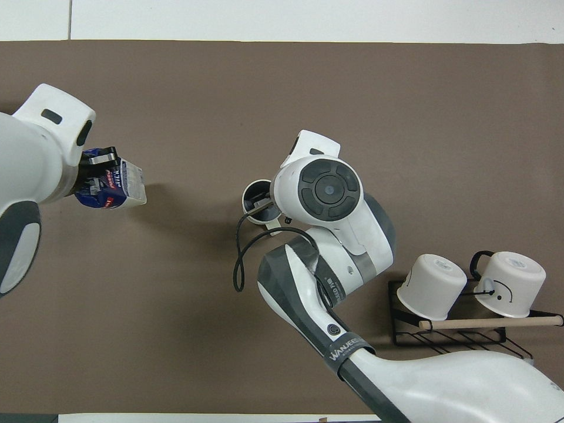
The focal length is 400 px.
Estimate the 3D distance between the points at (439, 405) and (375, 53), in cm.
76.0
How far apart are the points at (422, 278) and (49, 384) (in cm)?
74.5
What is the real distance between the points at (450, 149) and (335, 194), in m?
0.575
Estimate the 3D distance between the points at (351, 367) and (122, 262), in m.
0.565
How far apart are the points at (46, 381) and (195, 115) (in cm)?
62.9
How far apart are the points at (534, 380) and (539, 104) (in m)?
0.780
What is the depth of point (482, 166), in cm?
86.9
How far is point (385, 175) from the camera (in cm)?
86.9
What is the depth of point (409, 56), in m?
0.891
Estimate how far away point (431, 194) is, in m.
0.854
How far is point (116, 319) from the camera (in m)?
0.837
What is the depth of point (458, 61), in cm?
88.6
